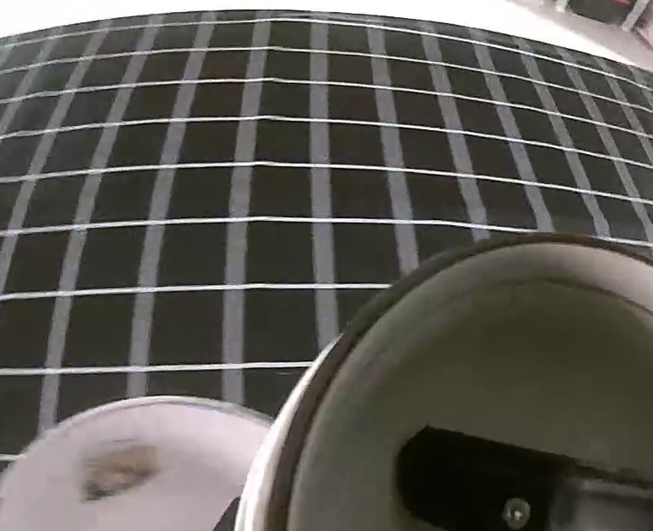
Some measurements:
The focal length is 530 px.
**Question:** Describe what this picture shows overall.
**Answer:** A close-up camera view shows a dark surface with a pale grid pattern, a pale round item with a brownish patch at the lower left, and a large rounded object with a dark rim at the lower right.

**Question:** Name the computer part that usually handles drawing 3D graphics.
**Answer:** the graphics card (GPU)

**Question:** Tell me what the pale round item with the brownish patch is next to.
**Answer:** It is next to the large rounded object with a dark rim.

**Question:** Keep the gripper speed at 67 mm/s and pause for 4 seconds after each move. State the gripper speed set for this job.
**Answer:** 67 mm/s

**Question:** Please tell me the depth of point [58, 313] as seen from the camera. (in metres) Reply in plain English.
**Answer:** About 0.234 m from the camera.

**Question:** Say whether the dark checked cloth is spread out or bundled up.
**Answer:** spread out

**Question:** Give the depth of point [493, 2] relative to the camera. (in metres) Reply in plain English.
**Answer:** About 1.413 m.

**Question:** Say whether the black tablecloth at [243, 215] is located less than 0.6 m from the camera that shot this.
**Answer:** Yep

